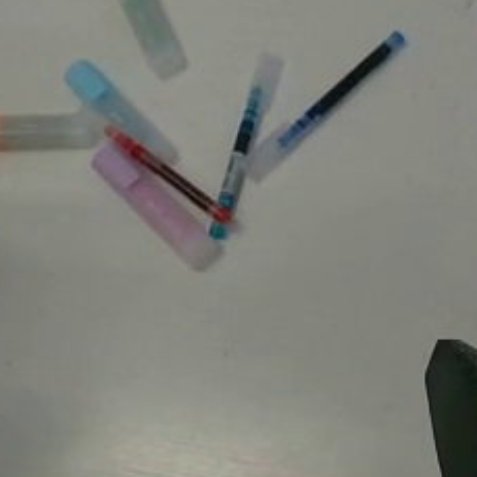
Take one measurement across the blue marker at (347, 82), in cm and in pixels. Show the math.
Physical size ≈ 13.6 cm
Endpoints: (250, 171), (400, 34)
Size in pixels = √((400 - 250)² + (171 - 34)²) = 203 px
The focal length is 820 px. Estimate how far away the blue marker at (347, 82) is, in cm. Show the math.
Distance from the camera = focal length × physical size / size in pixels = 820 × 13.6 / 203 = 54.9 cm
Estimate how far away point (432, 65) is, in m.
0.531
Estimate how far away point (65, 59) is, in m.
0.628
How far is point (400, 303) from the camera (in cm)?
47.0
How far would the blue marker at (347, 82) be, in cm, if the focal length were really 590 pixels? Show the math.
Distance from the camera = focal length × physical size / size in pixels = 590 × 13.6 / 203 = 39.5 cm
